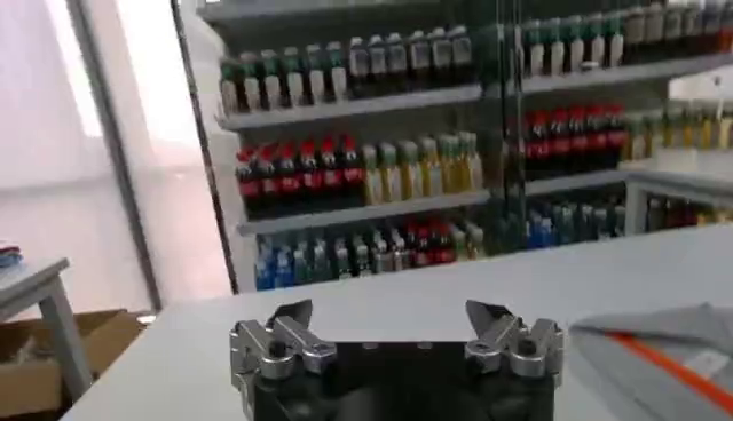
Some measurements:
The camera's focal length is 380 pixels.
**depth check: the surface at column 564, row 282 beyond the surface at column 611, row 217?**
nope

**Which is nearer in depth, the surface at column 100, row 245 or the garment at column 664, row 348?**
Depth-wise, of the surface at column 100, row 245 and the garment at column 664, row 348, the nearer is the garment at column 664, row 348.

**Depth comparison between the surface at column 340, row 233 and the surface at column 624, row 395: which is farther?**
Depth comparison of the surface at column 340, row 233 and the surface at column 624, row 395: the farther is the surface at column 340, row 233.

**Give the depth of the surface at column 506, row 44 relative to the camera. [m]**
Seen from the camera, the surface at column 506, row 44 lies at a depth of 1.13 meters.

